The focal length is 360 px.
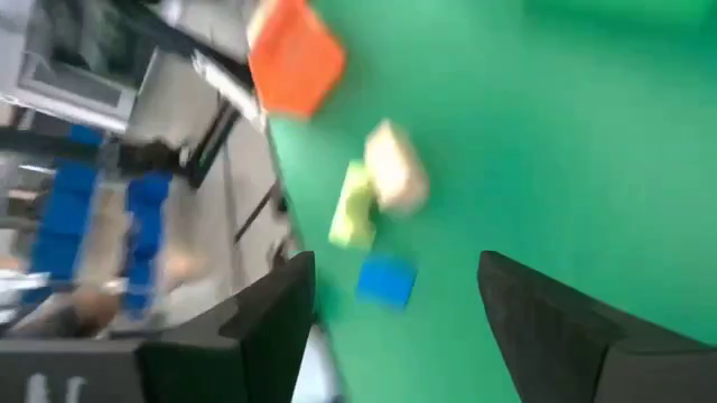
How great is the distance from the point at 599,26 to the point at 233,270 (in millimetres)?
2302

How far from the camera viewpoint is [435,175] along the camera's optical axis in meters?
0.282

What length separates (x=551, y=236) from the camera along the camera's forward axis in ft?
0.683

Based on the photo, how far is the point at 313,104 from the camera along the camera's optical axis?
43.2cm

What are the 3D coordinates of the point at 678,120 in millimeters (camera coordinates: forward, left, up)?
(177, -157, 41)

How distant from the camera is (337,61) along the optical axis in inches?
15.89

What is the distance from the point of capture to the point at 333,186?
377 millimetres

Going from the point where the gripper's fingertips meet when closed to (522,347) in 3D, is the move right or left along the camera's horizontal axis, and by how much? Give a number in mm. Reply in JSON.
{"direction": "right", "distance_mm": 26}

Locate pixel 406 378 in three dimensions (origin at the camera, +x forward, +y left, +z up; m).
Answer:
(0.257, -0.033, -0.125)

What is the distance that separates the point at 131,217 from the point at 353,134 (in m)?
3.047

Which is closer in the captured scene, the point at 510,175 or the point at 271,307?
the point at 271,307

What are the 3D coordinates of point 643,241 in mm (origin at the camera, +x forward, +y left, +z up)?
(176, -139, -18)

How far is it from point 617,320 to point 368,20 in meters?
0.407

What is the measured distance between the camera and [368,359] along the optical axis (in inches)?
11.33

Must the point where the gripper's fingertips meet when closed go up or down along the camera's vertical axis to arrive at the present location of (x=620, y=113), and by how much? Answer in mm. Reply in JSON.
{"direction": "up", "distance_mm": 68}

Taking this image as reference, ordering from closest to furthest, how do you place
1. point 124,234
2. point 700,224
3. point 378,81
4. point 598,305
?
point 598,305 → point 700,224 → point 378,81 → point 124,234

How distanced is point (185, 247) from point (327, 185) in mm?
3021

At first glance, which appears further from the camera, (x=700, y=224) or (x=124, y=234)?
(x=124, y=234)

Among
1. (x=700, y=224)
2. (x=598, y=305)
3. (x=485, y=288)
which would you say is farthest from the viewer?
(x=700, y=224)

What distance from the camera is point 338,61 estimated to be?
40.4 centimetres

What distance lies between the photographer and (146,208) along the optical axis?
2890 millimetres

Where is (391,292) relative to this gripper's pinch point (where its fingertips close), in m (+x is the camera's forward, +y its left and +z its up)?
(0.166, -0.014, -0.049)

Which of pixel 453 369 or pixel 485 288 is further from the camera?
pixel 453 369

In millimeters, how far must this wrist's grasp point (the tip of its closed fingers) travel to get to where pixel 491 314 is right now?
30

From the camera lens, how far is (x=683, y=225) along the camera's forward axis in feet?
0.546

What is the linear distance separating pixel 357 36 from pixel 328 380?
0.356 metres

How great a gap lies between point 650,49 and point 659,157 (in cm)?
6.1
